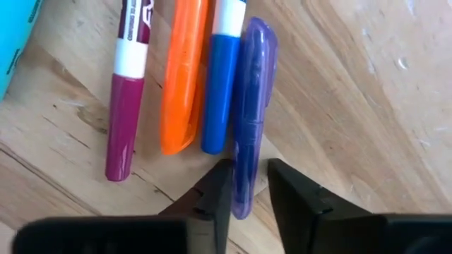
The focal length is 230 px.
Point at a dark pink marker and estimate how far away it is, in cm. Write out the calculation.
Pixel: (126, 99)
Edge pixels: (111, 87), (143, 92)
Size in pixels = sqrt((143 - 111)**2 + (92 - 87)**2) = 32 px
True size ~ 1.0 cm
Distance = focal length * true size / size in pixels = 230 * 1.0 / 32 = 7.2 cm
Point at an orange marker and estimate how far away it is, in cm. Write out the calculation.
Pixel: (182, 77)
Edge pixels: (165, 75), (203, 79)
Size in pixels = sqrt((203 - 165)**2 + (79 - 75)**2) = 38 px
True size ~ 1.3 cm
Distance = focal length * true size / size in pixels = 230 * 1.3 / 38 = 7.9 cm
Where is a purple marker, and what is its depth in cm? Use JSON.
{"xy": [248, 106], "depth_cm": 8.0}
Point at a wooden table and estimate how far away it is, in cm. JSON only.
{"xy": [367, 106], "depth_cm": 9.3}
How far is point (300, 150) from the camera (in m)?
0.097
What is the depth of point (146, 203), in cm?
10.2
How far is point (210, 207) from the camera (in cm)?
6.2
